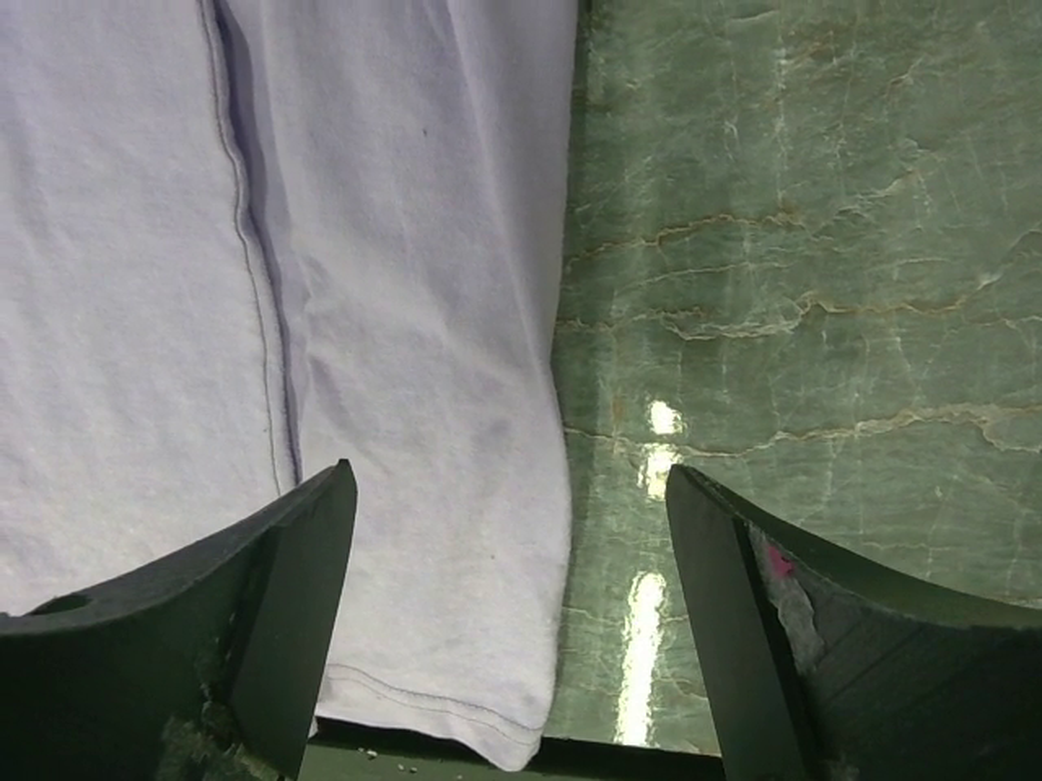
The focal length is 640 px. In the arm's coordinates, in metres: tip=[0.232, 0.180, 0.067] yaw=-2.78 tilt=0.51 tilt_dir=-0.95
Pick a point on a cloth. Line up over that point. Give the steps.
Cloth: at (402, 126)
Where the gripper would land: (531, 409)
Offset right in the image ~ -0.037 m
Offset up in the image ~ 0.078 m
Image right, in the arm's axes = (cos(yaw), sin(yaw)) = (cos(-2.78), sin(-2.78)) = (-0.935, -0.354)
Image up, in the arm's axes = (-sin(yaw), cos(yaw)) = (0.354, -0.935)
Move = offset right * image right + offset up * image up = -0.037 * (-0.935, -0.354) + 0.078 * (0.354, -0.935) = (0.062, -0.060) m
New position = tip + move = (0.232, 0.180) + (0.062, -0.060) = (0.294, 0.120) m
Length of the move = sqrt(0.062**2 + (-0.060)**2) = 0.086 m
Already lined up (within 0.02 m)? 0.086 >= 0.02, so no
